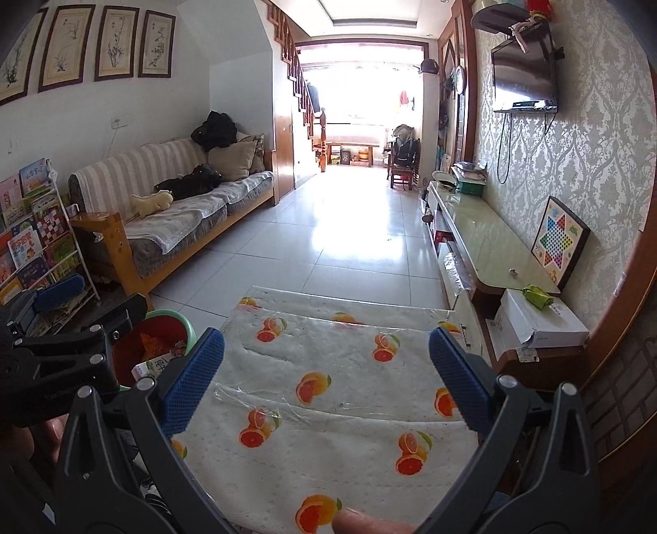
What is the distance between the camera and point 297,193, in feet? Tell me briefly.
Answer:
Approximately 9.9 ft.
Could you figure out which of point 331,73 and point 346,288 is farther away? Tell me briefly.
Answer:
That would be point 331,73.
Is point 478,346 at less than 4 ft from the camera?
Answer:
yes
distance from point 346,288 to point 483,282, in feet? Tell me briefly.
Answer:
I'd say 2.6 ft.
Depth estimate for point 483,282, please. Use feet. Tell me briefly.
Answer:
It's roughly 2.4 ft from the lens.
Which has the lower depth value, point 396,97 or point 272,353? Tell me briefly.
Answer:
Point 272,353.
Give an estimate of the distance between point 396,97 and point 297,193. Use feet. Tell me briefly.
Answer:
I'd say 8.3 ft.
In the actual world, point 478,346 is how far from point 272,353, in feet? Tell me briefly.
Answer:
approx 2.2 ft
